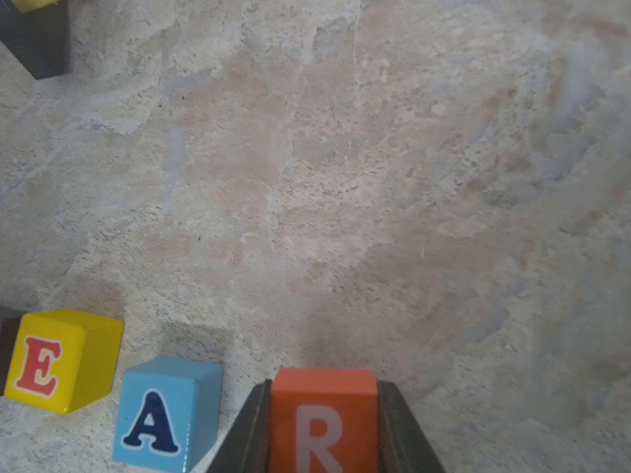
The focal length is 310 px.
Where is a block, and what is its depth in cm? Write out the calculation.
Location: (168, 418)
Edges: (119, 407), (217, 422)
Span in pixels = √((217 − 119)² + (422 − 407)²) = 99 px
Physical span ≈ 3.5 cm
Depth = focal length × physical span ÷ span in pixels = 310 × 3.5 ÷ 99 = 11.0 cm
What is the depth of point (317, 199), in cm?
13.2
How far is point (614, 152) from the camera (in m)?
0.12
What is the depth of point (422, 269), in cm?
12.1
